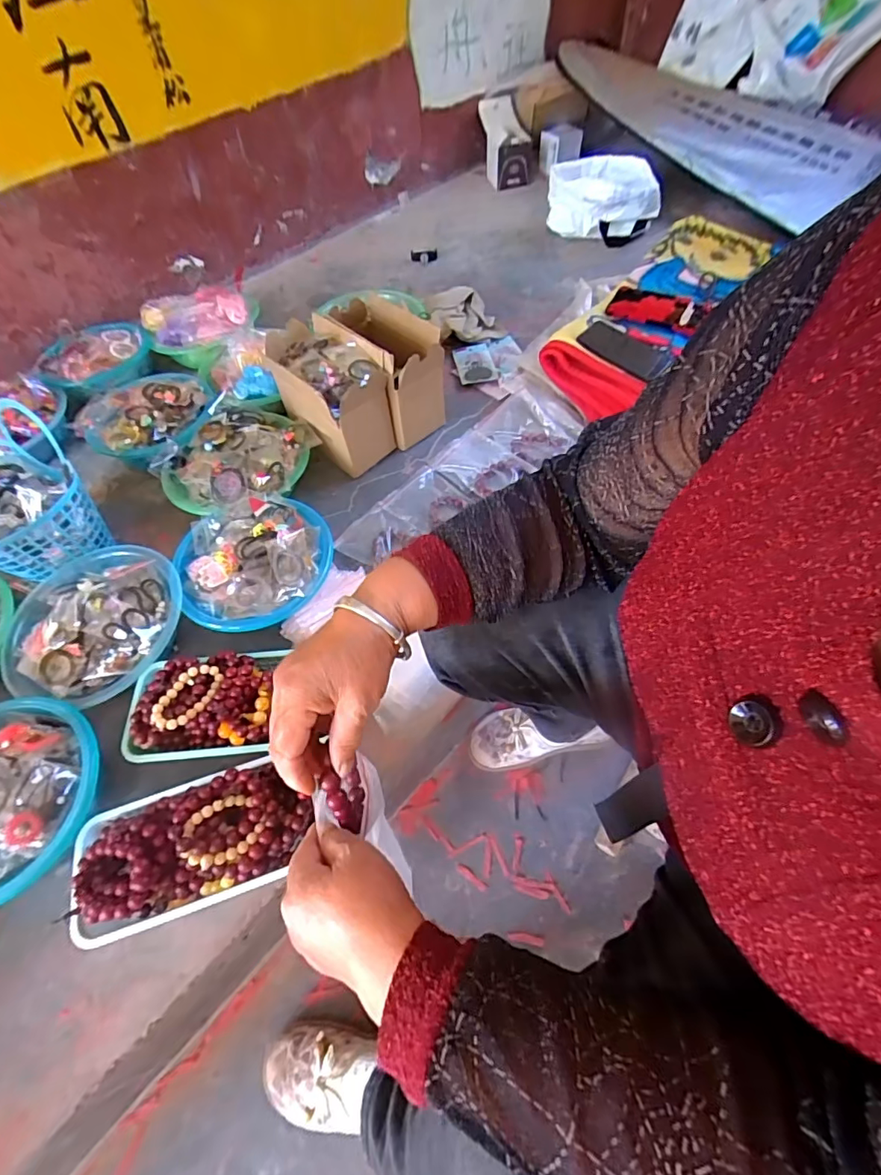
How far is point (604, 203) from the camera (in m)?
1.209
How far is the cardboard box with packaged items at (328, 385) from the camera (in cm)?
87.0
